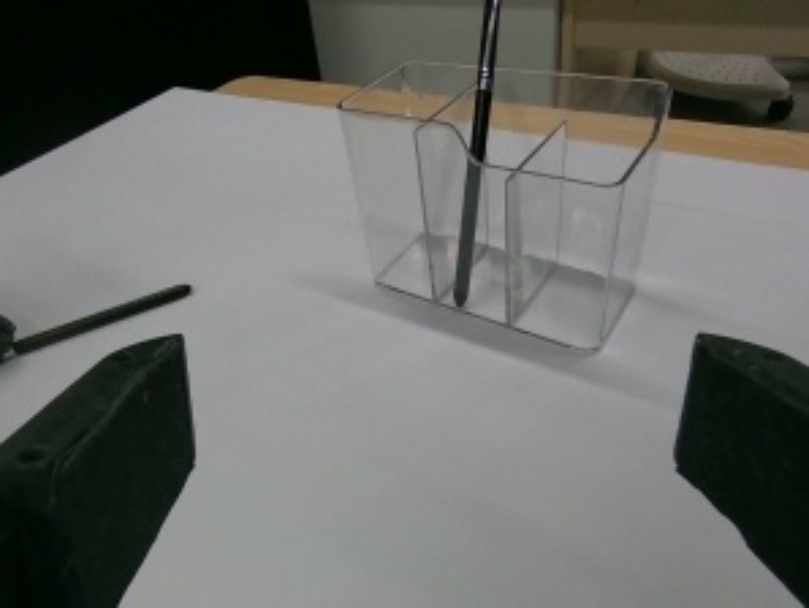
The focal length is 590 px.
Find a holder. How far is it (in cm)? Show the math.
Location: (557, 291)
Edges: (465, 313), (510, 70)
Span in the image = √((510 − 465)² + (313 − 70)²) = 247 px
Actual span ≈ 11.4 cm
Distance from the camera = focal length × actual span / span in the image = 590 × 11.4 / 247 = 27.2 cm
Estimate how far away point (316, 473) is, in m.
0.240
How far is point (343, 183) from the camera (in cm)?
42.4
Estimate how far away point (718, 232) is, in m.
0.318
